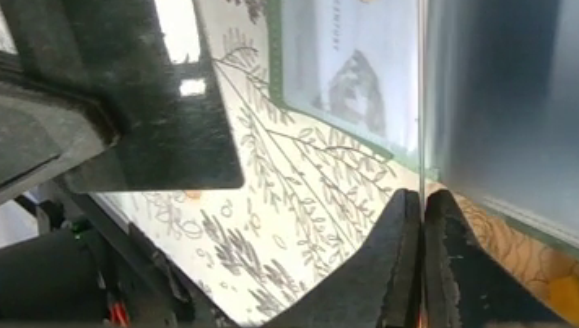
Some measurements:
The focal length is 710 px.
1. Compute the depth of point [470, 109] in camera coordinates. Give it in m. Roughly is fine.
Close to 0.16m.
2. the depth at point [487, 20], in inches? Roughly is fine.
Approximately 6in.
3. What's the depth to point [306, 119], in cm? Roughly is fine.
I'd estimate 24cm.
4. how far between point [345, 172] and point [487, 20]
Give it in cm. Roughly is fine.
~9cm
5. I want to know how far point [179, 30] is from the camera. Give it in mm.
Close to 180mm.
